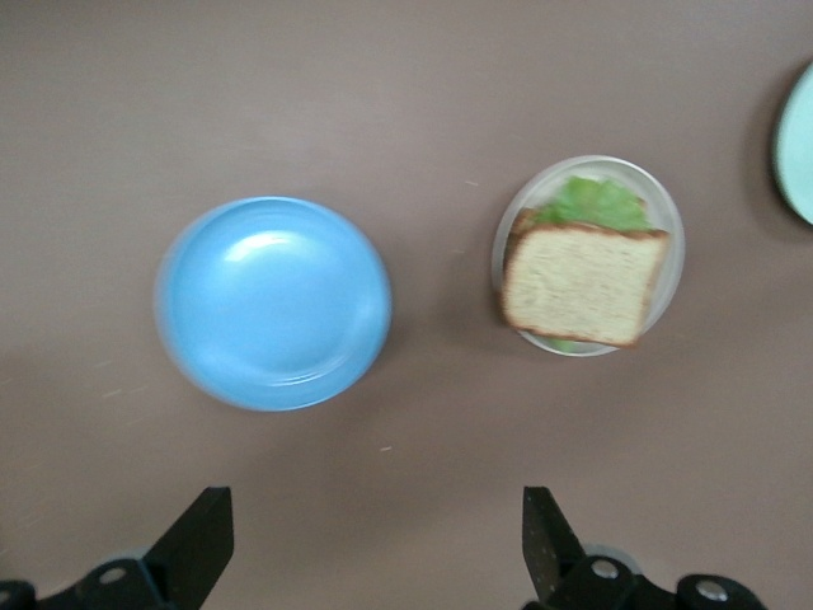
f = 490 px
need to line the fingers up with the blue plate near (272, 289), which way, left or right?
left
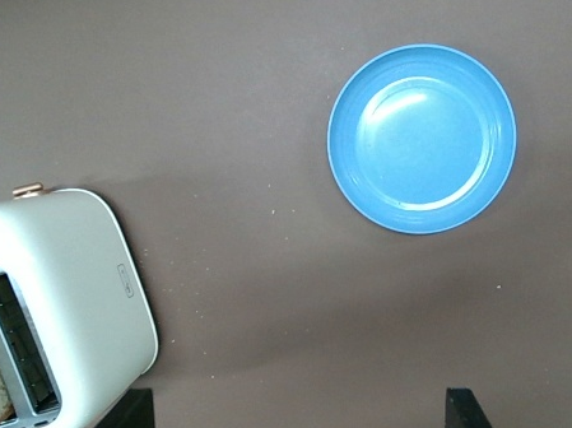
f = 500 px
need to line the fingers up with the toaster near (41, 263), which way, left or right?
left
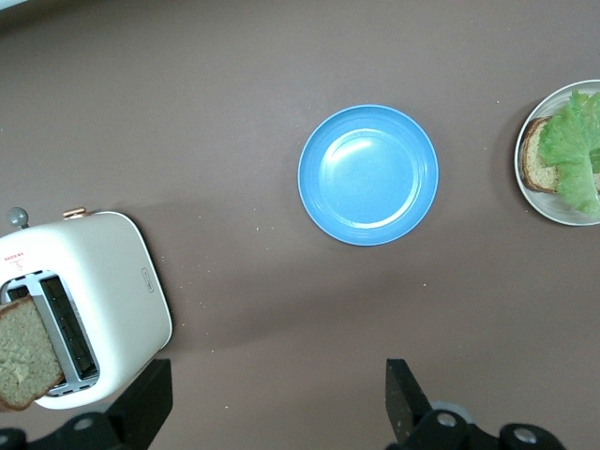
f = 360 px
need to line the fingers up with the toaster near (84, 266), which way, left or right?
left
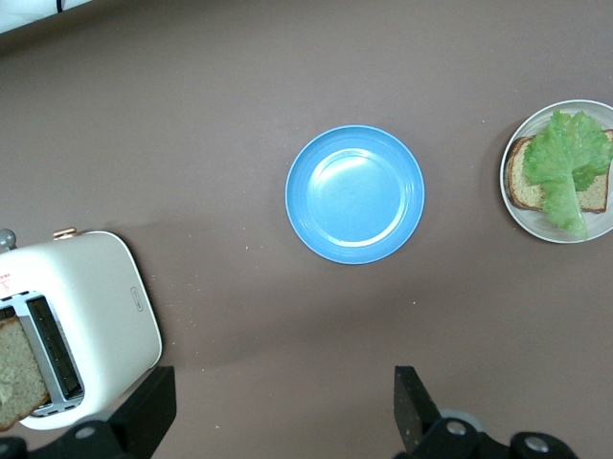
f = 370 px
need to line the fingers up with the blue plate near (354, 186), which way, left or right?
right
